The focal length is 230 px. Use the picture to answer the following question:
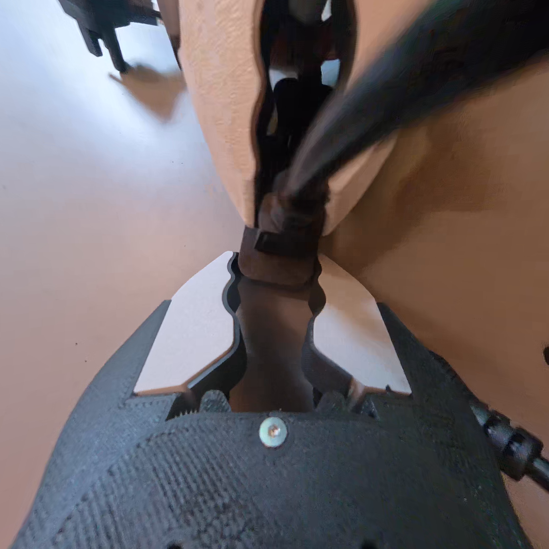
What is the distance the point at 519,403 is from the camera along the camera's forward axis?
0.444 ft

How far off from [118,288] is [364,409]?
0.489 feet

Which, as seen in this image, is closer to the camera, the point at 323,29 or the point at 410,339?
the point at 410,339

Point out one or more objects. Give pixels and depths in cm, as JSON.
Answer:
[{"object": "boxy dark plug", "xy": [279, 258], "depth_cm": 10.7}]

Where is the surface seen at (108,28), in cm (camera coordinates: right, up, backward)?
(-9.7, 14.5, -13.5)

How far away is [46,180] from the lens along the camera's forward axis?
15.2cm

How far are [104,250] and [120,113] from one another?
97mm

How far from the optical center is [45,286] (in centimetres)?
14.3

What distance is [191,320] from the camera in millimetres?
83

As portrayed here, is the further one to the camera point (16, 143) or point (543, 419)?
point (16, 143)

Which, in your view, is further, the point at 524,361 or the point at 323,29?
the point at 524,361

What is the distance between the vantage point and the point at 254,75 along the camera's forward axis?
0.065 meters

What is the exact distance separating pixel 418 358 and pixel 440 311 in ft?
0.308

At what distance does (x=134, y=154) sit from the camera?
0.511ft

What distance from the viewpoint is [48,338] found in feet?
0.455

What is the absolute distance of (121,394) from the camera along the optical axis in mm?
60

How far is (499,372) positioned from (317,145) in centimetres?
17.8

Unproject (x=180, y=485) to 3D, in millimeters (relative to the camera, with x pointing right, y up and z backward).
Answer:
(-17, -39, -42)
